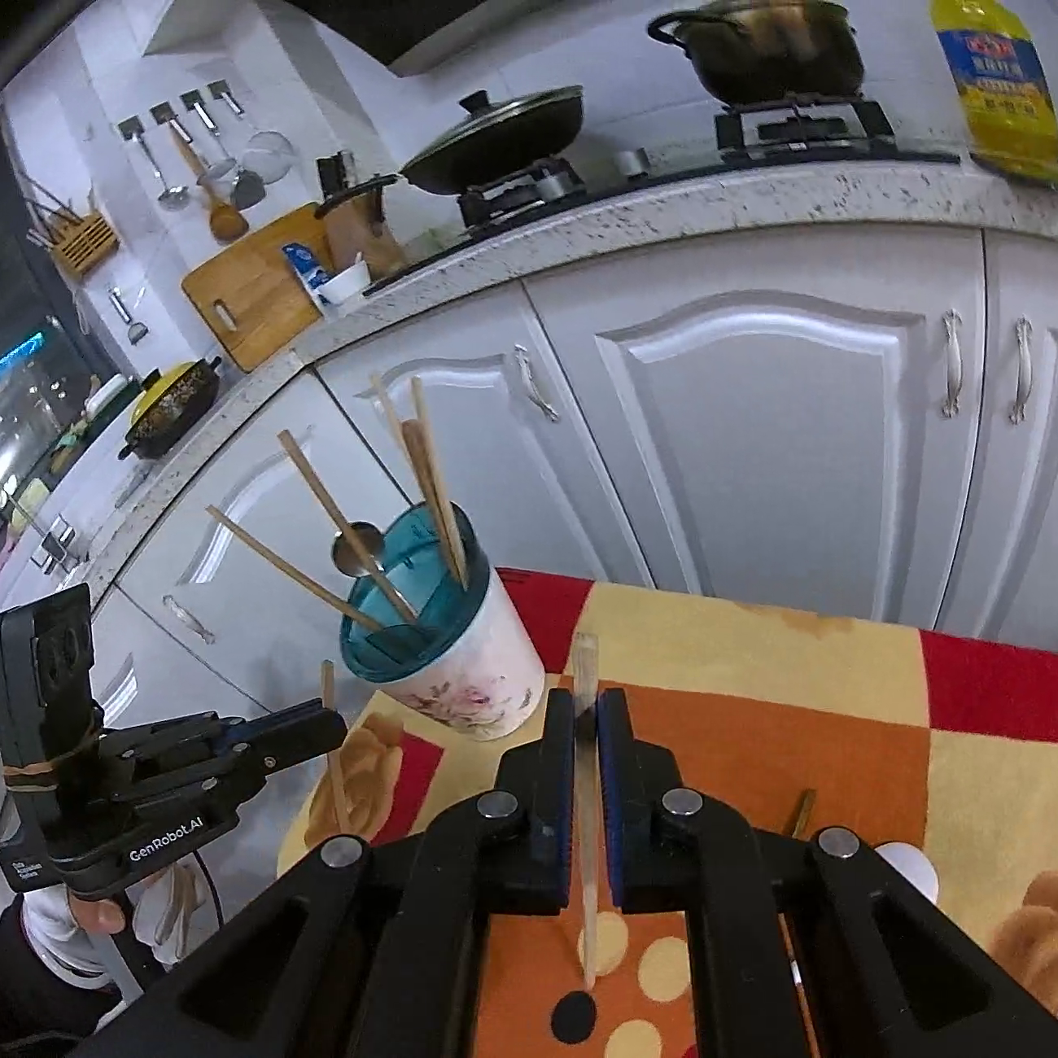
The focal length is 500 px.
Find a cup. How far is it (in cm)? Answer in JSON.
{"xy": [468, 666], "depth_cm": 29.6}
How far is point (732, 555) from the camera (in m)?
0.667
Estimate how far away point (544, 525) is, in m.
0.803
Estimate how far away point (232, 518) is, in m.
0.632
